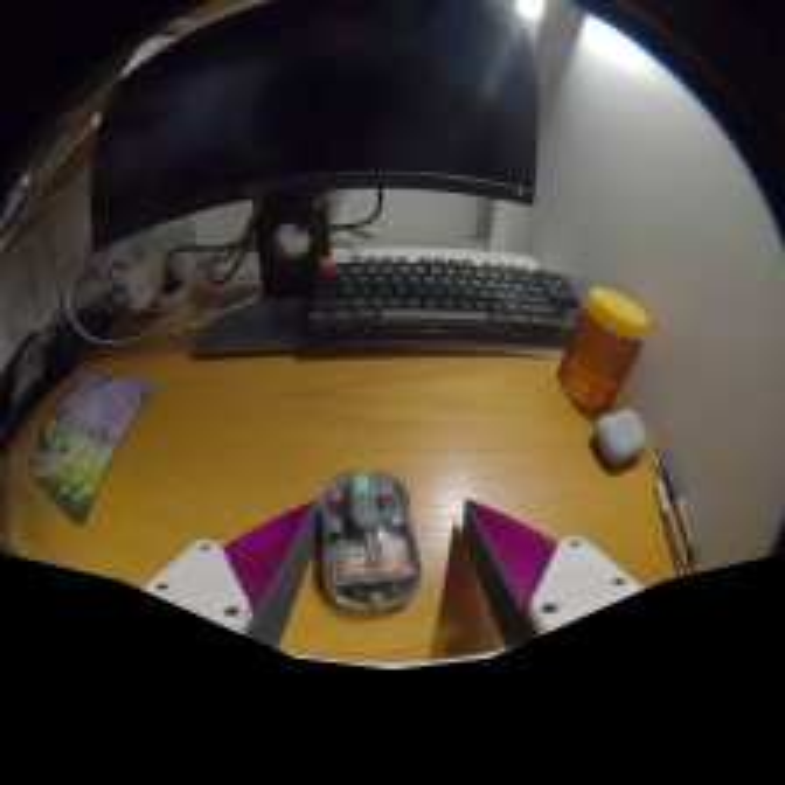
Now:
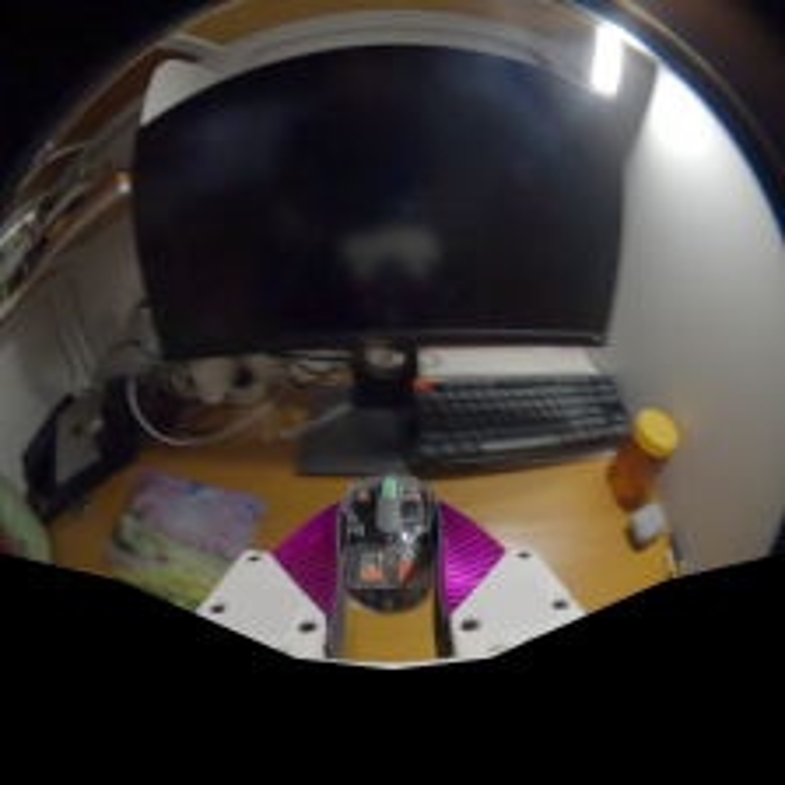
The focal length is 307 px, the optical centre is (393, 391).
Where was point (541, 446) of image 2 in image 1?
[461, 323]
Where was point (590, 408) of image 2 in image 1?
[532, 296]
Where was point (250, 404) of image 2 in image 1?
[174, 310]
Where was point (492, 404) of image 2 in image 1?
[403, 278]
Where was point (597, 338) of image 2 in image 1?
[524, 193]
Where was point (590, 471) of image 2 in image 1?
[534, 368]
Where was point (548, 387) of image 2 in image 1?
[477, 270]
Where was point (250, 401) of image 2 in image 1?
[174, 307]
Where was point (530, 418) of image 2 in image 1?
[450, 294]
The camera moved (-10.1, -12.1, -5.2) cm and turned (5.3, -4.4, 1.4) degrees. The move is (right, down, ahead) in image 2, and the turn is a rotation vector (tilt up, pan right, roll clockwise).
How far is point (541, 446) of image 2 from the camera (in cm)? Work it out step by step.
In image 1: (461, 323)
Lens distortion: too large to triangulate
Depth ≈ 37.3 cm
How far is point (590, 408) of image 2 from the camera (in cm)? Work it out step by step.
In image 1: (532, 296)
Lens distortion: too large to triangulate
Depth ≈ 40.2 cm
